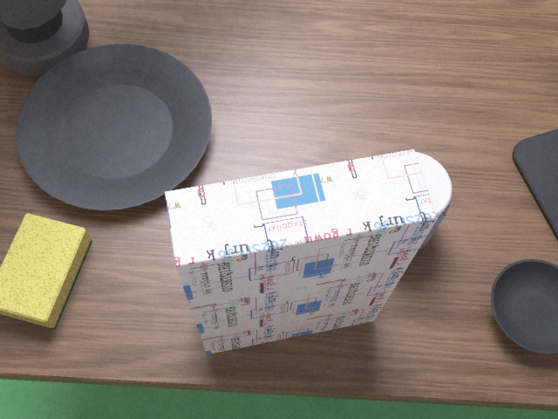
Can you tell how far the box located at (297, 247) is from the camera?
Roughly 17.9 inches
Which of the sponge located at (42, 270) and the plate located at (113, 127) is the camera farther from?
The plate
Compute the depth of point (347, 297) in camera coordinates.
Roughly 23.7 inches
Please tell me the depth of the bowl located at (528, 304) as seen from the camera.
Roughly 28.6 inches
